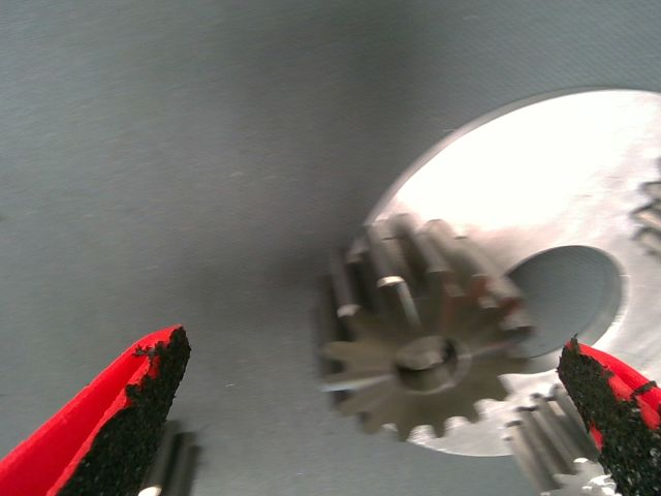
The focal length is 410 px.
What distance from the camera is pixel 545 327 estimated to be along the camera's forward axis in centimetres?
13.6

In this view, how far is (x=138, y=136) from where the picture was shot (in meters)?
0.095

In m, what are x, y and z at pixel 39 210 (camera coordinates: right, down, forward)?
(-0.075, -0.011, 0.100)

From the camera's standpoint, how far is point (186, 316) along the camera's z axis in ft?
0.389

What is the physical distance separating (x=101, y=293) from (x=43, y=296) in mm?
15

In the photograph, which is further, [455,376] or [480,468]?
[480,468]

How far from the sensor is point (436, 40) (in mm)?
92

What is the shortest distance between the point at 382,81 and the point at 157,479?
0.146 metres

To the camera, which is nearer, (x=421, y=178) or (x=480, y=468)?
(x=421, y=178)

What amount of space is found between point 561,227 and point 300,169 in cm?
7.5

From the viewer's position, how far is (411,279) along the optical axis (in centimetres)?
8.7

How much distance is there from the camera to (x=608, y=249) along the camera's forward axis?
0.385 feet

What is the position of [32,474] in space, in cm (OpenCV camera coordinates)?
(-4.3, 3.1, 5.6)

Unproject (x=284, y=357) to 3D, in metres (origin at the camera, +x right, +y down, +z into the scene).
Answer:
(-0.017, 0.033, 0.130)

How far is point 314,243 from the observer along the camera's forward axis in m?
0.112

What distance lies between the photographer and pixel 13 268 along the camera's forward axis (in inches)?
4.19

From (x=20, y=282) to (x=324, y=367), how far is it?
0.087 meters

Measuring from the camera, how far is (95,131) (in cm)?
9.3

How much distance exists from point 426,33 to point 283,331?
8.9cm

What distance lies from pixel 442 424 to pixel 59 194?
0.109 m

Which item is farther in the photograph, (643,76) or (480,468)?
(480,468)
